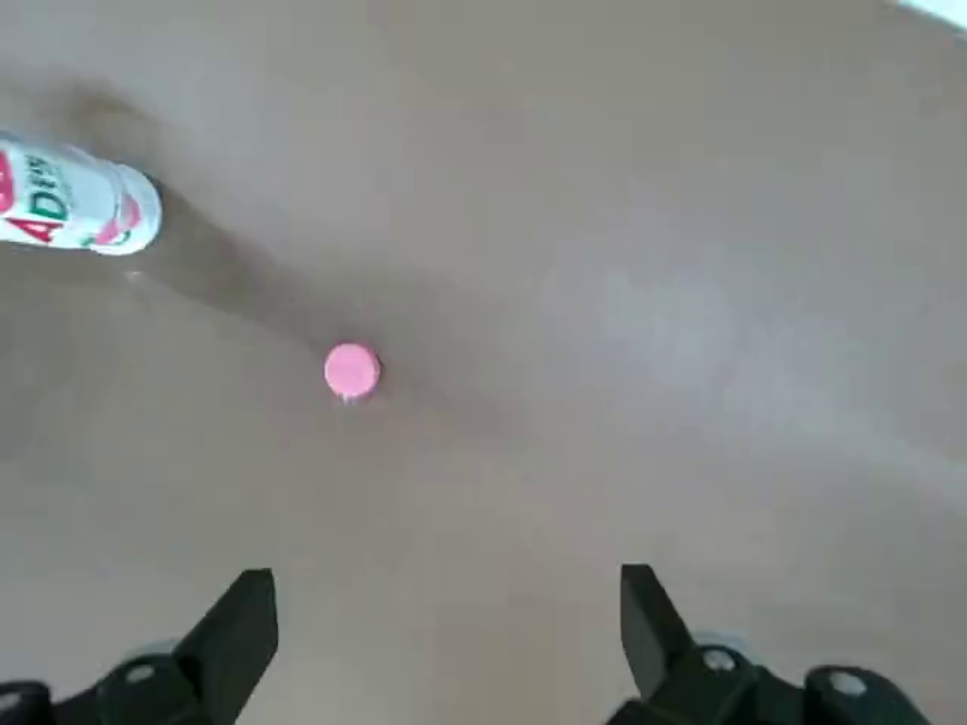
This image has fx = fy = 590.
The real-world width of the pink cap is close to 4 centimeters.
The estimated distance from the pink cap seen at (354, 369) to the bottle seen at (65, 200) is 20 centimeters.
